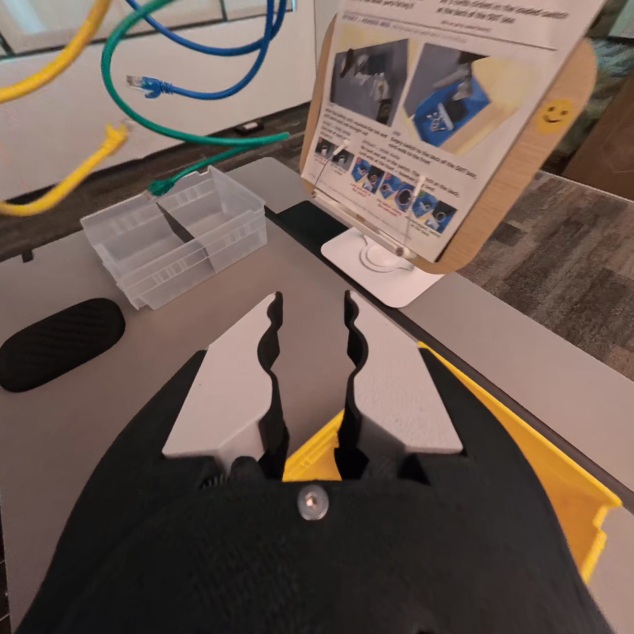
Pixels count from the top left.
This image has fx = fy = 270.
[request] Quick one: the spot at (507, 252) or the spot at (398, 305), which is farther out from the camera?
[reply] The spot at (507, 252)
[request] Which is nearer to the camera, would you say: the spot at (351, 175) or the spot at (156, 175)?
[reply] The spot at (351, 175)
[request] What depth would a depth sensor at the camera report for the spot at (469, 50) (mm)?
[reply] 262 millimeters
